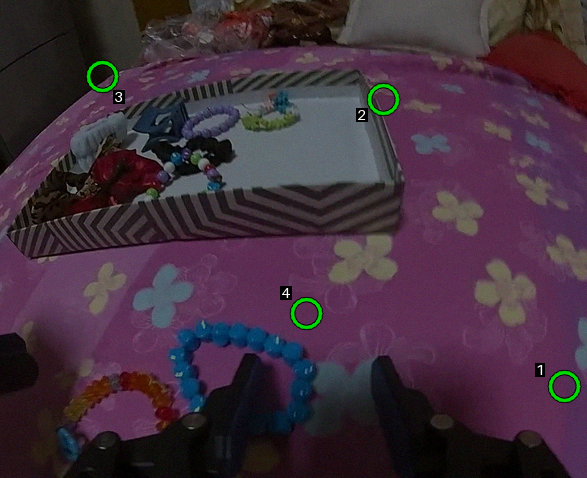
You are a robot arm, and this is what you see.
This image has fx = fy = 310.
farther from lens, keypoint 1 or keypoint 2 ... keypoint 2
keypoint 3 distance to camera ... 136.6 centimetres
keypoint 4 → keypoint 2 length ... 28.3 centimetres
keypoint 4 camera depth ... 14.4 centimetres
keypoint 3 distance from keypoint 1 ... 208.3 centimetres
